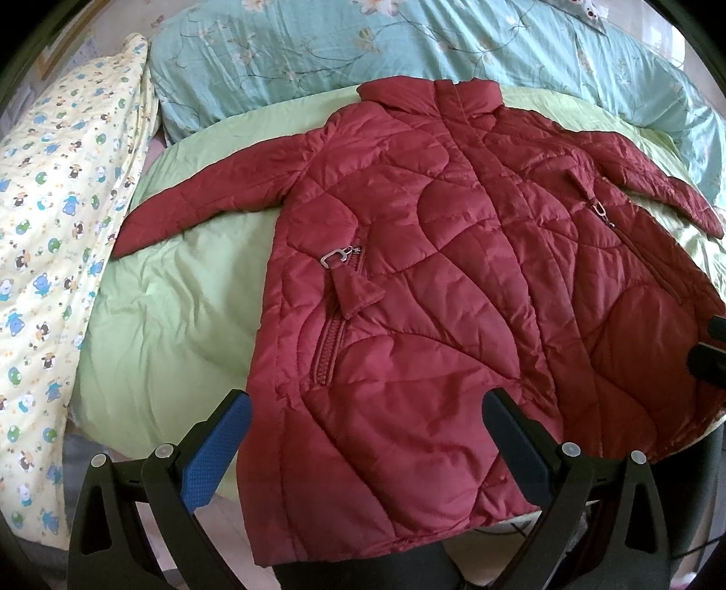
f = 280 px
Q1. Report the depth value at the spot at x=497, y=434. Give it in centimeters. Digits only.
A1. 9.1

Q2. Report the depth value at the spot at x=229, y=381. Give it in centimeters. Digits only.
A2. 29.4

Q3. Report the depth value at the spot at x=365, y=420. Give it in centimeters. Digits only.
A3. 20.4

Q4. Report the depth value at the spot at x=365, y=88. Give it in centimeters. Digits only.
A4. 41.8

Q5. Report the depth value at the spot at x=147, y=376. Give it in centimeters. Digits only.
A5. 29.9

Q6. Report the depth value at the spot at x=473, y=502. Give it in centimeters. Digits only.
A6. 17.1

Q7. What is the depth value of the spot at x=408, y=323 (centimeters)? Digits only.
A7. 23.9

